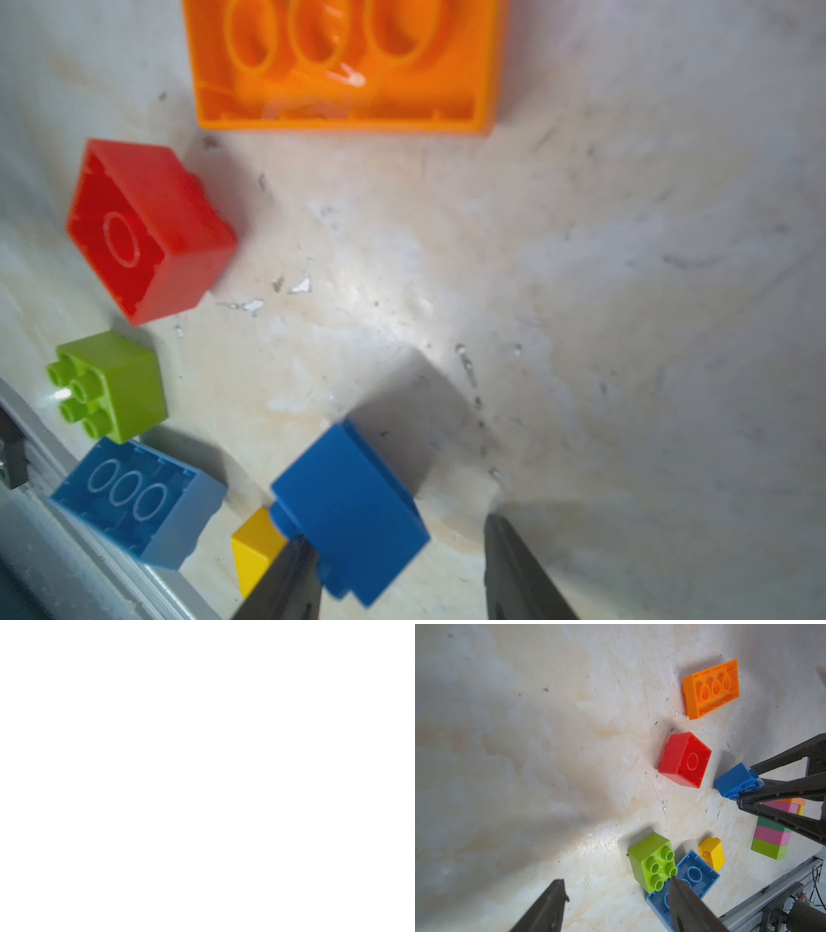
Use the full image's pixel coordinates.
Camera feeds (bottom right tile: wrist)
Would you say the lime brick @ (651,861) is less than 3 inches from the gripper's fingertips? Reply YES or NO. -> YES.
